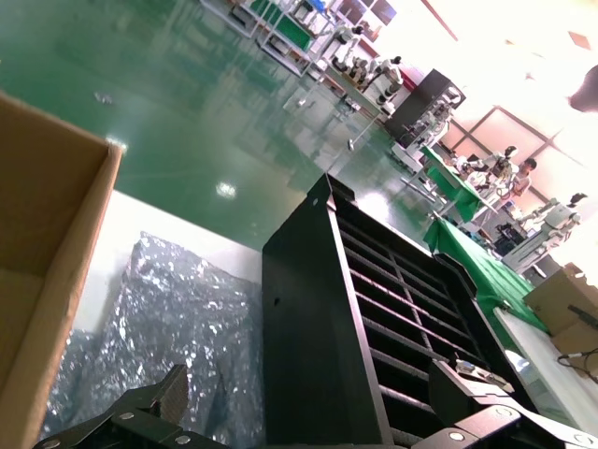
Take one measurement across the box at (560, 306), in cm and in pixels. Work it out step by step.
Real span ≈ 24.3 cm
Opposite edges: (542, 321), (588, 285)
Apparent span = √((588 - 542)² + (321 - 285)²) = 58 px
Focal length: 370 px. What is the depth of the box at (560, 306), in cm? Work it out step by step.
Distance = focal length × real span / apparent span = 370 × 24.3 / 58 = 155.0 cm
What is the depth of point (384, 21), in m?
7.022
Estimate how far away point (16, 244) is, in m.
0.299
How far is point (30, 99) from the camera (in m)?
1.621
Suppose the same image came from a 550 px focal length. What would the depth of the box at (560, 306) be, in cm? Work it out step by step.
Distance = focal length × real span / apparent span = 550 × 24.3 / 58 = 230.4 cm
